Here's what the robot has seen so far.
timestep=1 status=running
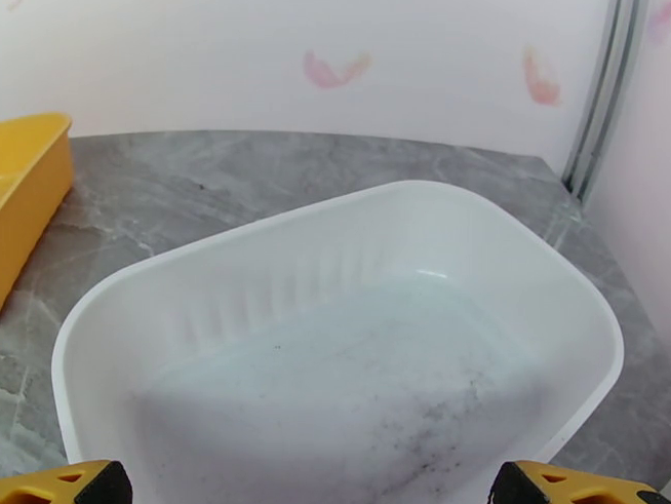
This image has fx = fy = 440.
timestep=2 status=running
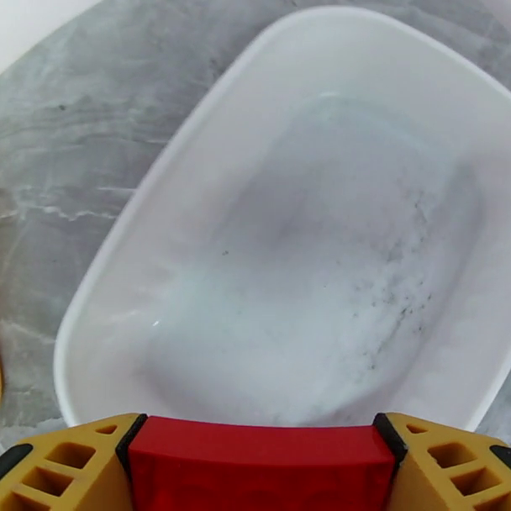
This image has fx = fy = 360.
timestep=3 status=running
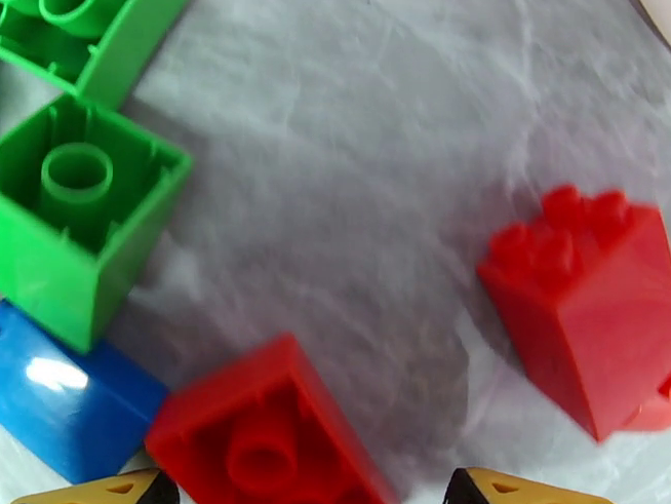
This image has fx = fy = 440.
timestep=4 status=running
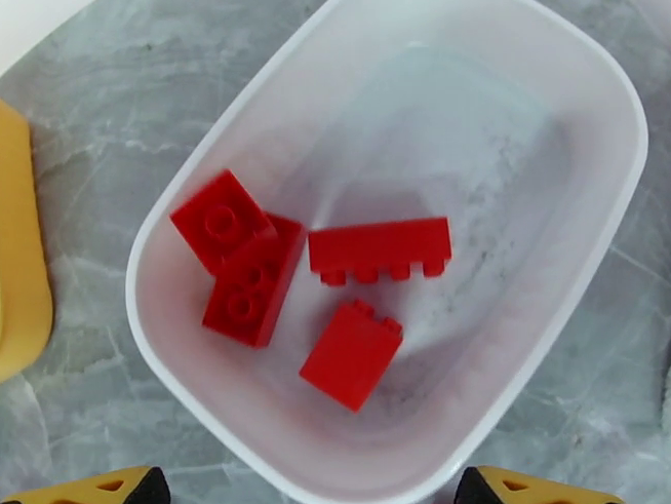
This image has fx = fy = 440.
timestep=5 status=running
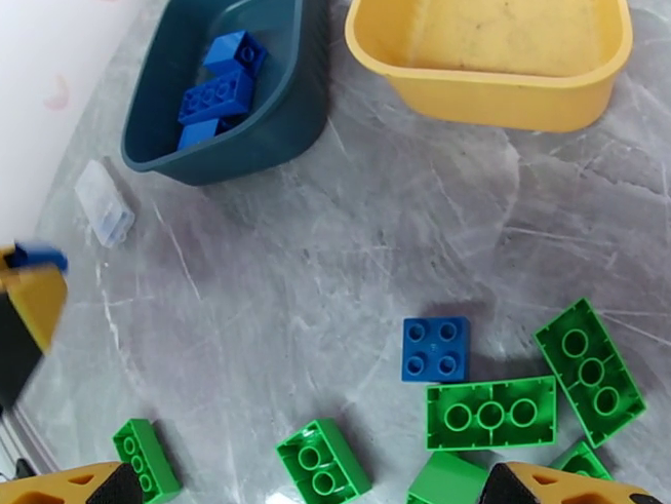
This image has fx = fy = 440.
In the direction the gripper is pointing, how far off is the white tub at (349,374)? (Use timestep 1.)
approx. 118 mm
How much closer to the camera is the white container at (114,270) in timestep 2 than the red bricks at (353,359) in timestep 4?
47 mm
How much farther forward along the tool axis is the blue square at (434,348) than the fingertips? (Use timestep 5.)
approx. 105 mm
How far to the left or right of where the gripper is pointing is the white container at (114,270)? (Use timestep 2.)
left 61 mm
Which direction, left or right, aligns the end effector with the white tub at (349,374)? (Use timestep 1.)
right
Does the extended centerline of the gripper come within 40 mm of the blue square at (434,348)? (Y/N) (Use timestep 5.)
N
